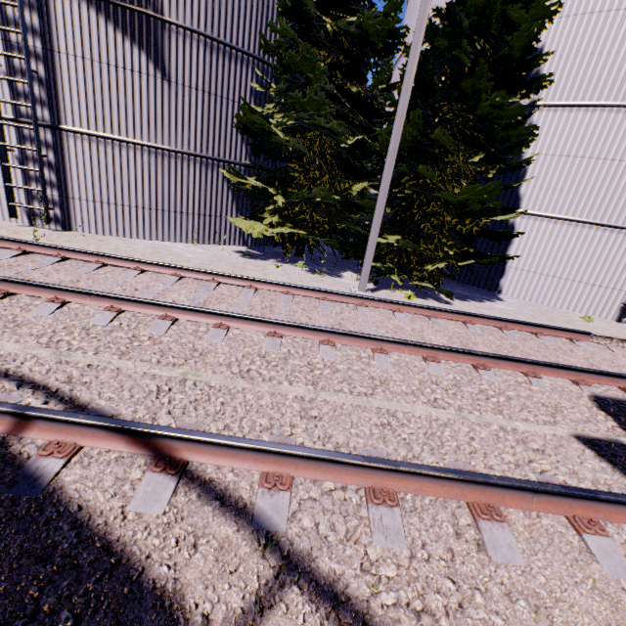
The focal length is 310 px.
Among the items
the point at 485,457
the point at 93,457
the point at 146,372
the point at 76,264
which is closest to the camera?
the point at 93,457

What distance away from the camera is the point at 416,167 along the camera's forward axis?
29.1 feet

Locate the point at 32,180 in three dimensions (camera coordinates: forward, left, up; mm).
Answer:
(8938, 8002, 3784)

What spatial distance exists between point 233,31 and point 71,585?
1231 centimetres

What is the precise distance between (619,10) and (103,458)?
14.7 metres

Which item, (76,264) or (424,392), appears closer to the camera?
(424,392)

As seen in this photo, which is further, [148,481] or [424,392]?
[424,392]

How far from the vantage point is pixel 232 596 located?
164cm

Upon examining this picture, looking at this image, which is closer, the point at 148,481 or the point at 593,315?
the point at 148,481

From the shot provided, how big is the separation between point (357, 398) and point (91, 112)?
1045 cm

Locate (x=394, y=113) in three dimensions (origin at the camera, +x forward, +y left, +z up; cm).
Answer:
(1008, -263, 641)

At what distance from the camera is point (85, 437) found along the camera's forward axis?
2.31m

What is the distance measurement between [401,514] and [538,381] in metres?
3.59

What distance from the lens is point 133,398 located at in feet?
9.65

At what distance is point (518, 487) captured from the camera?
7.77ft

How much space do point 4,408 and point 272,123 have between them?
10506 millimetres

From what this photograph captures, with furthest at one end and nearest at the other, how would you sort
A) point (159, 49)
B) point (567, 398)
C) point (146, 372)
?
point (159, 49)
point (567, 398)
point (146, 372)

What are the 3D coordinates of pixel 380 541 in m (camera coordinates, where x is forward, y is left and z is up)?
(2.02, -0.44, -1.47)

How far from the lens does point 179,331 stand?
4.31m

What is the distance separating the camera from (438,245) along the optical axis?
988 cm

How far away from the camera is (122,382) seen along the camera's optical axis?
126 inches

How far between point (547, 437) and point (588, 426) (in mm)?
870

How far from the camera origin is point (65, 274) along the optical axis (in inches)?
222
